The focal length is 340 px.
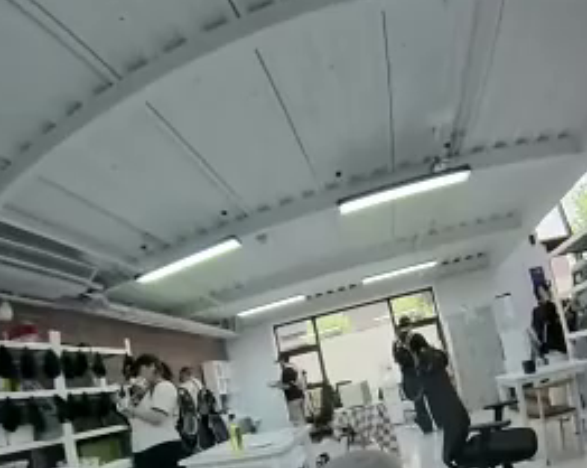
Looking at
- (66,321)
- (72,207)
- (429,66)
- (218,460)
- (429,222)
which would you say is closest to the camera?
(218,460)

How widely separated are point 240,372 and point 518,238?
474.7 cm

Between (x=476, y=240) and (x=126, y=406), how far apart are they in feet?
16.135

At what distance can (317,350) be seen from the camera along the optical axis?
459.1 centimetres

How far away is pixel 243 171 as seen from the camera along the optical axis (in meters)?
3.025

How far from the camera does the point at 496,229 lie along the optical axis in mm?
4666

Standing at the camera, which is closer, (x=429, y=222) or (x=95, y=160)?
(x=95, y=160)

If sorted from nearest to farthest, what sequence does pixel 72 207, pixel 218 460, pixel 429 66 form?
1. pixel 218 460
2. pixel 429 66
3. pixel 72 207

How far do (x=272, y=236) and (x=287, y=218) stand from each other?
0.716 m

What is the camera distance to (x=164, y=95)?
2159 mm

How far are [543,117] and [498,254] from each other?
2.881 m

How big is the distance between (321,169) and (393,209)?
4.356 feet

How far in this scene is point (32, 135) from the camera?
6.696ft

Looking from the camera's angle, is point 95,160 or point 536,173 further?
point 536,173

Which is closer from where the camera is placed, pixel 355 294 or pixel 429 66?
pixel 429 66

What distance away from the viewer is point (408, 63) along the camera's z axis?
2290 mm

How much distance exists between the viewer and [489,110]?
2.772 metres

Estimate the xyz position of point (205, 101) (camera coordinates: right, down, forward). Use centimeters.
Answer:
(-56.2, -88.5, 229.6)

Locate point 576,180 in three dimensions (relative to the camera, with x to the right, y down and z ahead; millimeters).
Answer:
(3380, -919, 3644)

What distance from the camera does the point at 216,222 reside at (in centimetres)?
364.5

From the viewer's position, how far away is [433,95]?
2582 mm

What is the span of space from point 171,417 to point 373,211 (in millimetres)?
3155

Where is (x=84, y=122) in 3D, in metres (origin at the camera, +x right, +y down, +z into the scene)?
(-1.206, -0.736, 1.931)
